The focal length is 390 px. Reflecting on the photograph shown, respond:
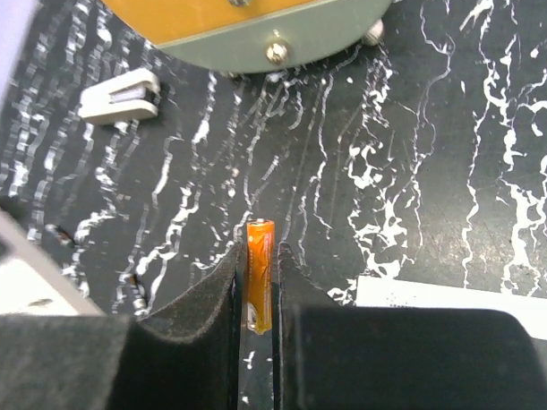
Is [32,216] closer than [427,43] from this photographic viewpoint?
No

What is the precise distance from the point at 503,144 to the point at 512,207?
0.173 feet

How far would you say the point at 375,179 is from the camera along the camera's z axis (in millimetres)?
348

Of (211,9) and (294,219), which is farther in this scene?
(294,219)

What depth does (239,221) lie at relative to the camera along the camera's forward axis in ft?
1.290

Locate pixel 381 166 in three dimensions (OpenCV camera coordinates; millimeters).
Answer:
(98, -35, 348)

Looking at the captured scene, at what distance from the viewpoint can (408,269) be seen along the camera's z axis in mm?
321

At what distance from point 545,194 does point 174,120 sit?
0.375m

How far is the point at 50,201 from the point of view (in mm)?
510

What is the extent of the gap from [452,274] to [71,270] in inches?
16.56

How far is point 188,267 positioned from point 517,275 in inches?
11.71

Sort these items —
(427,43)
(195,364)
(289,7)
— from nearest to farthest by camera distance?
(195,364)
(289,7)
(427,43)

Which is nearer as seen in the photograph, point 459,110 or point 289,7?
point 289,7

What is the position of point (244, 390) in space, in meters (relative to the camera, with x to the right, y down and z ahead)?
(-0.026, 0.170, 0.354)

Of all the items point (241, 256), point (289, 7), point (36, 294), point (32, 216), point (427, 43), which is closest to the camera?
point (241, 256)

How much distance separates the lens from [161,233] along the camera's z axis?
0.429 metres

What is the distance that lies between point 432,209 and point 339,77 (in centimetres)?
15.9

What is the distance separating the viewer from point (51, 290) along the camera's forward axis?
0.610 ft

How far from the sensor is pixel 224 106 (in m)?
0.431

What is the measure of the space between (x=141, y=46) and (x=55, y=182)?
0.692ft

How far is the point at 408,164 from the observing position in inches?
13.33

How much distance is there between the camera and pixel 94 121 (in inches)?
19.22

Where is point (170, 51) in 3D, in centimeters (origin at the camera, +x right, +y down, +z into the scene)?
(-9.5, -14.3, 36.1)
